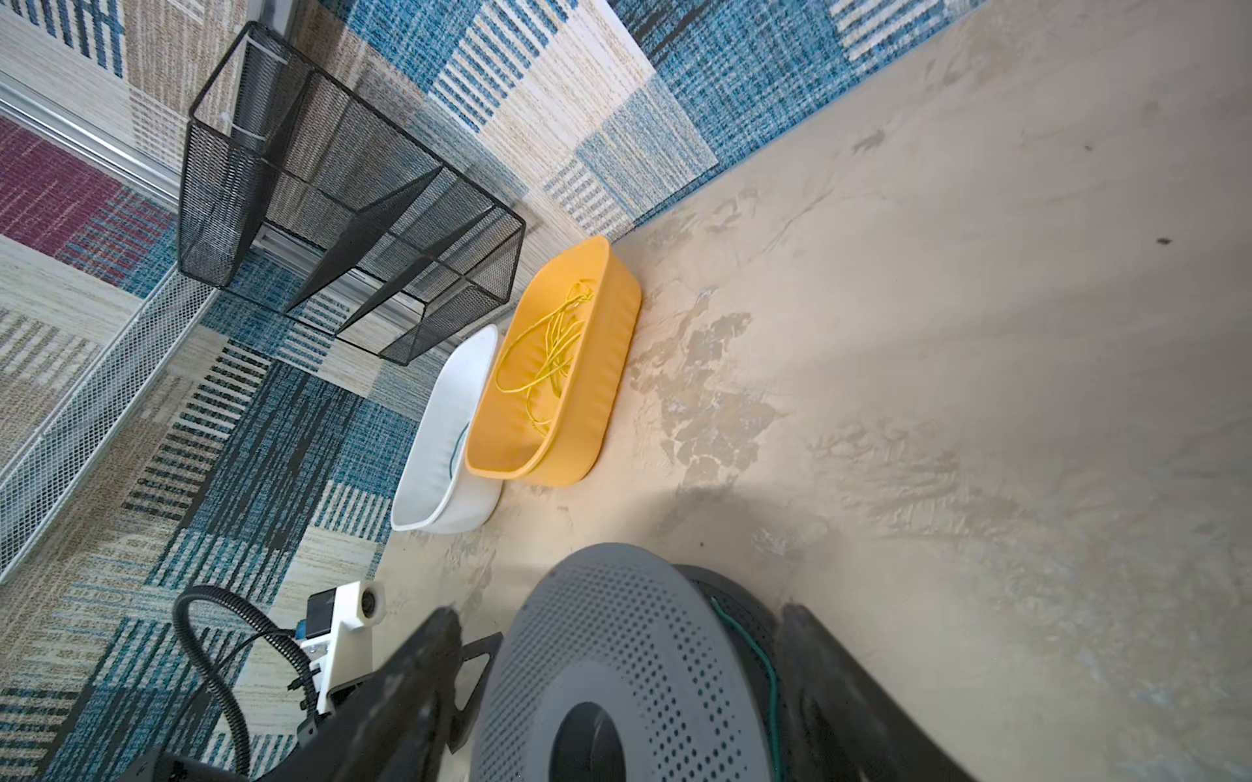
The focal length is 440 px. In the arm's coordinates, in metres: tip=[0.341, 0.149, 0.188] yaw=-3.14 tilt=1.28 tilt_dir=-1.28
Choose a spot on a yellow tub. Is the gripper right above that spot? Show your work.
Yellow tub: pixel (510, 451)
Where the gripper would land: (893, 706)
Gap right in the image ≈ -0.303 m
Gap up in the image ≈ 0.241 m
Image right, in the arm's axes = (cos(yaw), sin(yaw)) = (cos(-3.14), sin(-3.14)) = (-1.000, -0.002)
Image up, in the arm's axes = (-sin(yaw), cos(yaw)) = (0.002, -1.000)
Move = gap right × image right + gap up × image up = -0.303 × (-1.000, -0.002) + 0.241 × (0.002, -1.000) = (0.303, -0.240) m
New position = tip + move = (0.341, 0.149) + (0.303, -0.240) = (0.644, -0.091) m
Length of the move = √(0.303² + (-0.240)²) = 0.387 m
Lined up (within 0.02 m)? 0.387 ≥ 0.02, so no
